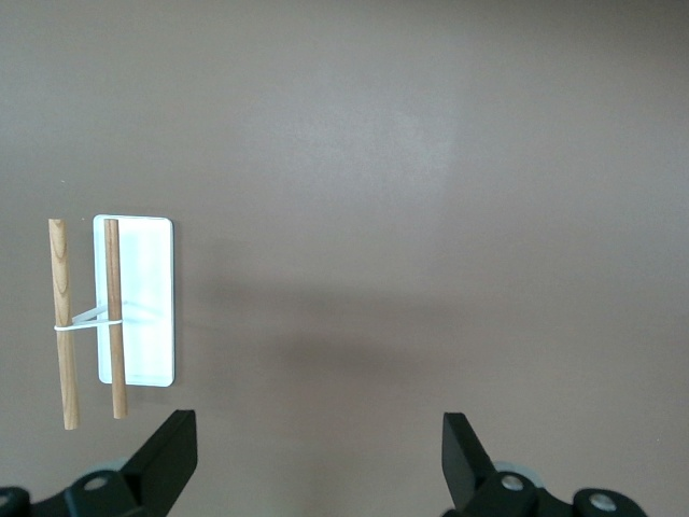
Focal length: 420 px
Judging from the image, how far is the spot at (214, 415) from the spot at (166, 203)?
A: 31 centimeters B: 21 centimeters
A
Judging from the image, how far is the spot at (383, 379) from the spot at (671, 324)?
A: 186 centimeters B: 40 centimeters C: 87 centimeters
B
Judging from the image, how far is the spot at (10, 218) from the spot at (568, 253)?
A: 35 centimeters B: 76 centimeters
B
